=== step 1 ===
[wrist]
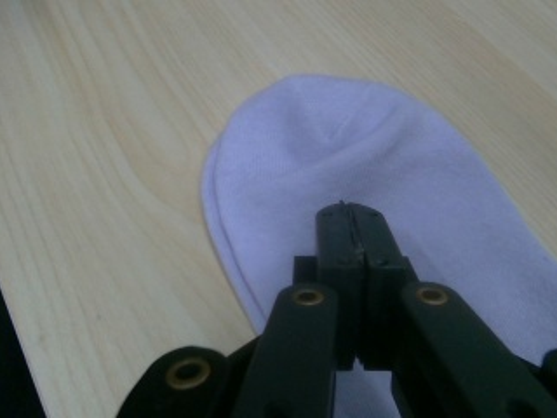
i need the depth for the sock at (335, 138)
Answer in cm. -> 11.0 centimetres
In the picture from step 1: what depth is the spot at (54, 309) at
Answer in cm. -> 11.6 centimetres
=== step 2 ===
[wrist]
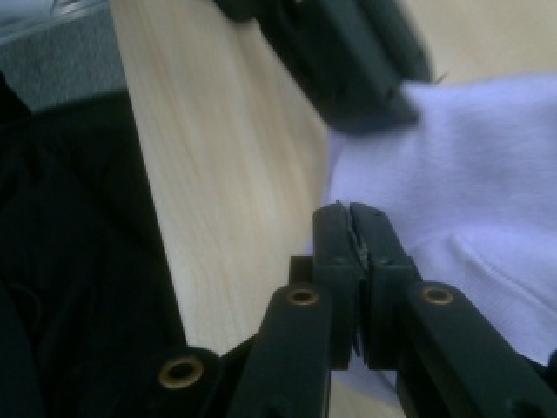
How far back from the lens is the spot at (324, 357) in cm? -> 5.1 centimetres
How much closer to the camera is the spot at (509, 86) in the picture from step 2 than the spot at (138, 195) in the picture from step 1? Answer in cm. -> 2.9 centimetres
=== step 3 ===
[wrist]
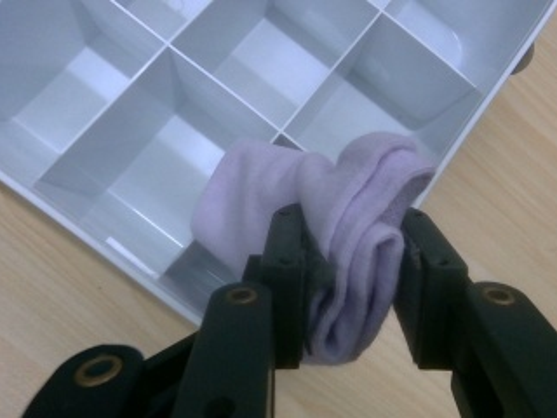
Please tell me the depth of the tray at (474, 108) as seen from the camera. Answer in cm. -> 16.2 centimetres
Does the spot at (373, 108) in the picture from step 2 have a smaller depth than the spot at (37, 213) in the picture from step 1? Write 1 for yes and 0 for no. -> 1
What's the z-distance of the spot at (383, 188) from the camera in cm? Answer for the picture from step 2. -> 9.6 centimetres
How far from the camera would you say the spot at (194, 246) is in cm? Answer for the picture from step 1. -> 12.0 centimetres
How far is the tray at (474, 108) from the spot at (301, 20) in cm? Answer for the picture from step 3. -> 11.9 centimetres
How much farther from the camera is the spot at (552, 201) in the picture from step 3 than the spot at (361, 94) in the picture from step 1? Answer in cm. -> 11.1 centimetres
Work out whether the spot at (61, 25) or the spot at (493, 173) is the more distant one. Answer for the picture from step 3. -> the spot at (493, 173)
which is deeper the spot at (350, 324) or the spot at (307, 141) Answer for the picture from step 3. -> the spot at (307, 141)
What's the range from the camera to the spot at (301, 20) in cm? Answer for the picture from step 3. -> 22.6 centimetres
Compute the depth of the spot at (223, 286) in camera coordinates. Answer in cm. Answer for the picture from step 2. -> 12.5 centimetres
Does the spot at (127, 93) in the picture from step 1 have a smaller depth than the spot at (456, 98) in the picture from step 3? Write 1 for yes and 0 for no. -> 1
